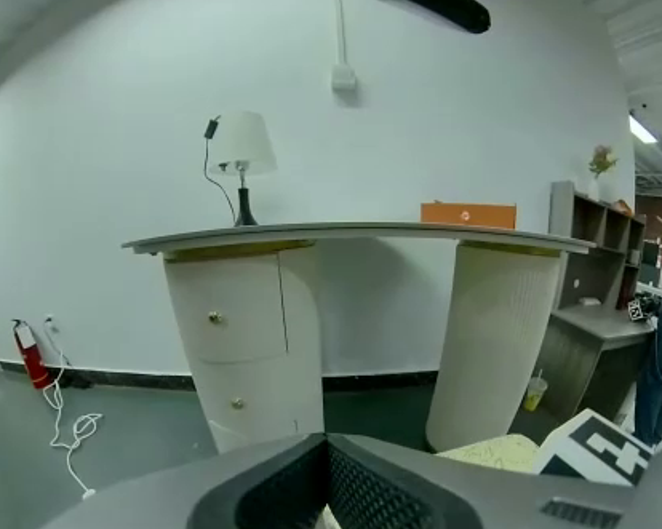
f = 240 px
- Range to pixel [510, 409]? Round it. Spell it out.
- Fifty-three centimetres
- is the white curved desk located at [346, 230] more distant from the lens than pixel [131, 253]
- No
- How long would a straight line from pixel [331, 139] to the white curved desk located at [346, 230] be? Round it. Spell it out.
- Sixty-four centimetres
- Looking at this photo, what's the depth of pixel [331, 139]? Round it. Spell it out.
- Ninety centimetres
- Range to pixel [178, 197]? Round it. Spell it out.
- Ninety centimetres
